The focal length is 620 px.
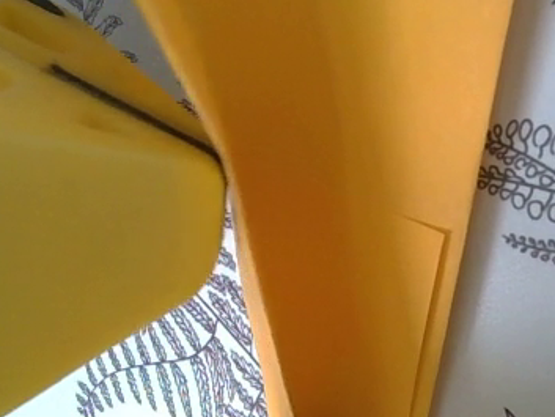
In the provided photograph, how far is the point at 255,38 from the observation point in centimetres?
8.4

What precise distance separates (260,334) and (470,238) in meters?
0.036

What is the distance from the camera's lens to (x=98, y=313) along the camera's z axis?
59 mm

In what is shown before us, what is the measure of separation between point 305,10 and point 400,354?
0.047m

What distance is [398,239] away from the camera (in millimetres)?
78

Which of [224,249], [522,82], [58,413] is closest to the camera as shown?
[522,82]

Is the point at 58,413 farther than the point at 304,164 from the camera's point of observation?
Yes

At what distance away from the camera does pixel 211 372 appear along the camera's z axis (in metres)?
0.107

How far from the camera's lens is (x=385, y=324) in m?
0.081

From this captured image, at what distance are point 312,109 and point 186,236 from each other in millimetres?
28

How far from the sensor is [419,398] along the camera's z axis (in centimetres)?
7.9

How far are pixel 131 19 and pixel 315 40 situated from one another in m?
0.046

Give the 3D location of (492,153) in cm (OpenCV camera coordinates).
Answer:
(2.5, -0.6, 7.1)

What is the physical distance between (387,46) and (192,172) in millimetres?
31

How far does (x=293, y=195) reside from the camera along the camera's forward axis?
8.4 cm

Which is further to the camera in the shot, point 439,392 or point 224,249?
point 224,249

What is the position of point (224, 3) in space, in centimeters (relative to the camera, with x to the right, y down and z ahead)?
(-0.7, -2.8, 8.4)

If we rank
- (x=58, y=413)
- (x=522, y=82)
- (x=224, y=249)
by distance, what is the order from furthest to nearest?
(x=58, y=413) > (x=224, y=249) > (x=522, y=82)

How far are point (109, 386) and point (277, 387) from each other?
52mm

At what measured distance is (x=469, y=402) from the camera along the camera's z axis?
2.97 inches

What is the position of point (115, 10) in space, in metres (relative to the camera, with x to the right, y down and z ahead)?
(-0.030, -0.037, 0.115)

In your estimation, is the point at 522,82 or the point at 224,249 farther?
the point at 224,249

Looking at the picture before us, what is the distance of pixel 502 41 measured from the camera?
0.068 m
